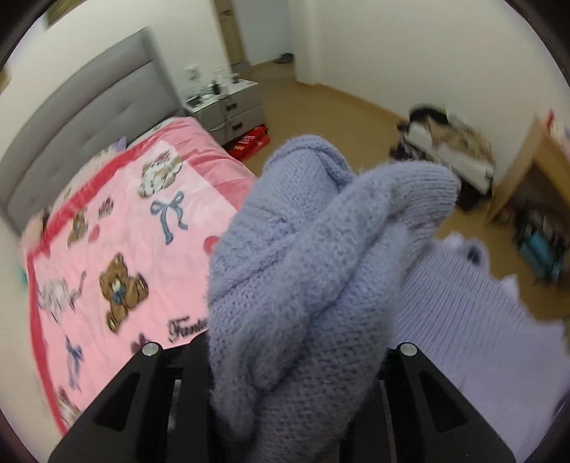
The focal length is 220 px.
Pixel 126,263 is how far from the camera, in cm? Tell me briefly.
=> 50.6 cm.
How far off is the nightstand at 228,107 from whoever took this picture, in cm? Tell me briefly.
=> About 117.5 cm from the camera.
What's the range from the camera to pixel 349,123, in cm? Tell me briefly.
=> Close to 150.3 cm.
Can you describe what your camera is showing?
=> A gripper is holding up a bunched piece of grey cloth in a bedroom, beside a bed with a pink, bear-patterned cover and a padded grey headboard.
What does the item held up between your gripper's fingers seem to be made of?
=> Soft grey fabric
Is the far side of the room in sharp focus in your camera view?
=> No, it's blurry
What distance separates pixel 134,131 from the camera, in cm? Tell me briefly.
=> Estimated at 97.8 cm.
